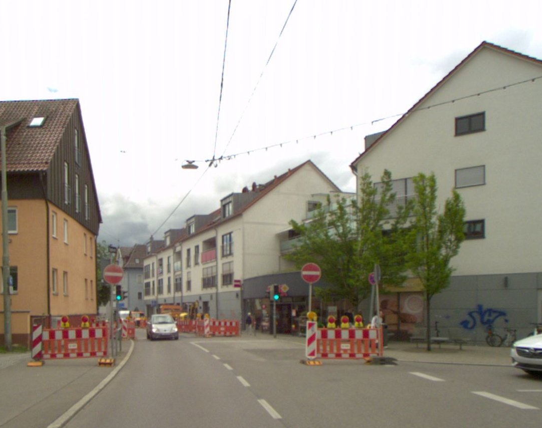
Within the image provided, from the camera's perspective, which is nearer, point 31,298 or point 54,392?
point 54,392

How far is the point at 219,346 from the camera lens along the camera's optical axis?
2104 centimetres

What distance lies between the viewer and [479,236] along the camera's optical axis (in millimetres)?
28776

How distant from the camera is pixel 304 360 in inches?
605

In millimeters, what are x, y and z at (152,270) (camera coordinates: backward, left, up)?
(-69824, 18893, -8501)

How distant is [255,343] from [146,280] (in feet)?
173

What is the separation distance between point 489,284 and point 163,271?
46.1 metres

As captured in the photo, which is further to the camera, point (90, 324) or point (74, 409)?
point (90, 324)

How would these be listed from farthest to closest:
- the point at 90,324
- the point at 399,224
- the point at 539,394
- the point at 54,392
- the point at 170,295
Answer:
the point at 170,295
the point at 90,324
the point at 399,224
the point at 539,394
the point at 54,392

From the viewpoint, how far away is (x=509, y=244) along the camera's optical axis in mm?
25956

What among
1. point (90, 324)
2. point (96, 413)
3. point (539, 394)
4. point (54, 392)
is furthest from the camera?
point (90, 324)

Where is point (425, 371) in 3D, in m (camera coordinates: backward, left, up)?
(-12.96, -4.16, -4.34)

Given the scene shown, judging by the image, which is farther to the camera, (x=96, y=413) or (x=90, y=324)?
(x=90, y=324)

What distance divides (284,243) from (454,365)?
28413mm

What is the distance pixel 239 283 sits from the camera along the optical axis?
1604 inches

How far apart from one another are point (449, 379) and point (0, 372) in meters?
11.7

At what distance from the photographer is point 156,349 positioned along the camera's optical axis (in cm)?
1990

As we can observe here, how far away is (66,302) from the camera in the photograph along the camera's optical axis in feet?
70.8

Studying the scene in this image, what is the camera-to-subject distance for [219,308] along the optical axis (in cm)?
4512

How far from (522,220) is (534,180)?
6.45 feet

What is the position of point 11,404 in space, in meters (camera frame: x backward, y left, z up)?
(-6.90, 4.57, -3.26)

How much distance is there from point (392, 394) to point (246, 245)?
3284 centimetres

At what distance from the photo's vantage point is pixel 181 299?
56.3m
